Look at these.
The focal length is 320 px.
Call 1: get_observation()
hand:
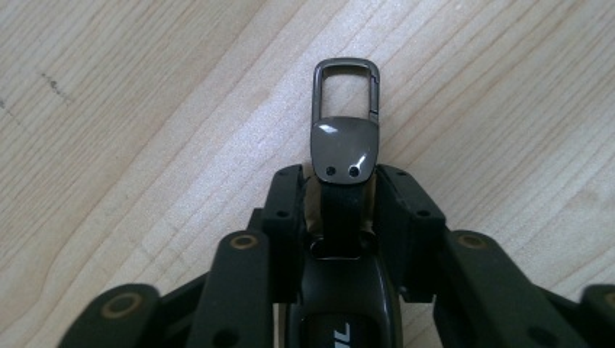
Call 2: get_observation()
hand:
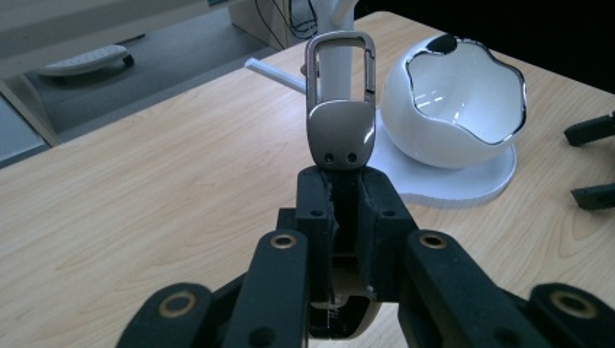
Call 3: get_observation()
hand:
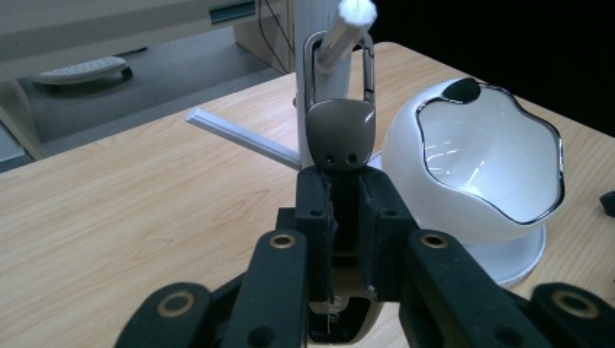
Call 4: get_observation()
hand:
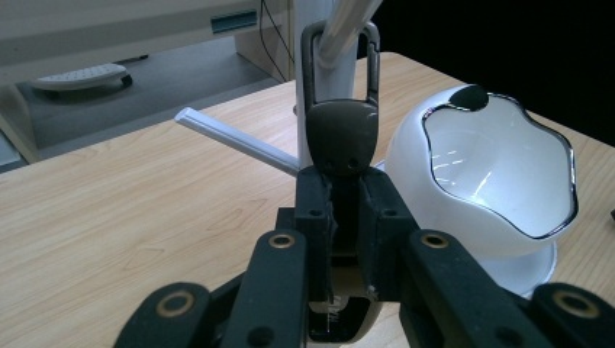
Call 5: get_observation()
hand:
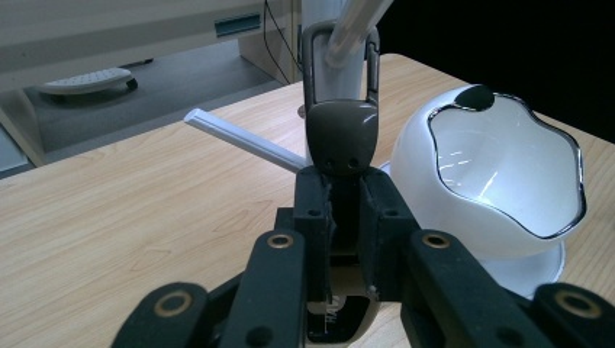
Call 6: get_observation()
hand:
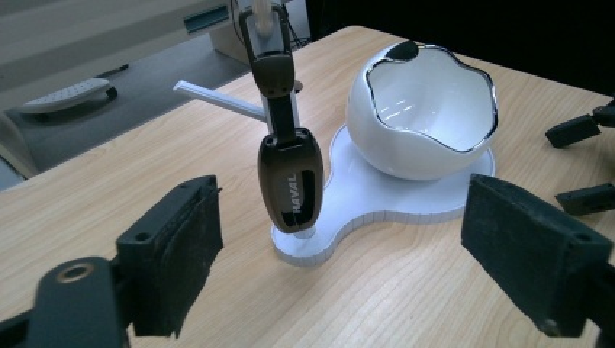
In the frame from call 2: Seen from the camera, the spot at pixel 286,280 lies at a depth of 6.1 centimetres.
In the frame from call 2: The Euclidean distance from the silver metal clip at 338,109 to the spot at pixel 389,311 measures 20.1 centimetres.
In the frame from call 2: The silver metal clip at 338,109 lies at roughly 10.2 centimetres from the camera.
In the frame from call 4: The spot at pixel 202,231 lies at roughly 27.5 centimetres from the camera.
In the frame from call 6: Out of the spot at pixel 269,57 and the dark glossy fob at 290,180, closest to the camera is the spot at pixel 269,57.
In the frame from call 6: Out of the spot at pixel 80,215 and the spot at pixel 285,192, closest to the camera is the spot at pixel 285,192.
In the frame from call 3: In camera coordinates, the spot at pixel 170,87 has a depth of 162.2 centimetres.
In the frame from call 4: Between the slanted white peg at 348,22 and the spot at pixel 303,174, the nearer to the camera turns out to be the slanted white peg at 348,22.
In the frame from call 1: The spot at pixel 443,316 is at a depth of 6.9 centimetres.
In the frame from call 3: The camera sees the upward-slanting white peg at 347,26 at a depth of 8.2 centimetres.
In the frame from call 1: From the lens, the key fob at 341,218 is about 8.7 centimetres away.
